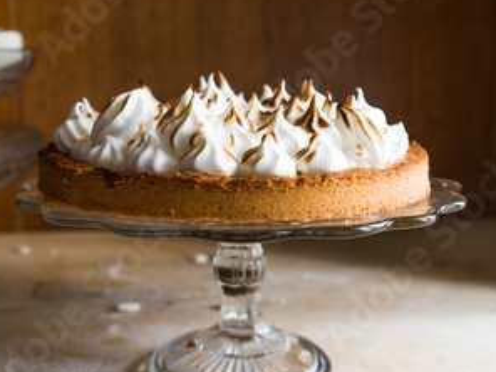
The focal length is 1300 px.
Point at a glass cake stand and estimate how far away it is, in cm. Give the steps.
Location: (243, 325)
Edges: (143, 362), (465, 205)
Size in pixels = √((465 - 143)² + (362 - 205)²) = 358 px
True size ≈ 23.5 cm
Distance = focal length · true size / size in pixels = 1300 · 23.5 / 358 = 85.3 cm
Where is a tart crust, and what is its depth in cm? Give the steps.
Location: (233, 190)
Edges: (39, 186), (428, 193)
Size in pixels = √((428 - 39)² + (193 - 186)²) = 389 px
True size ≈ 23.0 cm
Distance = focal length · true size / size in pixels = 1300 · 23.0 / 389 = 76.9 cm
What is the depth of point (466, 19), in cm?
122.6
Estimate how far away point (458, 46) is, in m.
1.232
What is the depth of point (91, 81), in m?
1.217
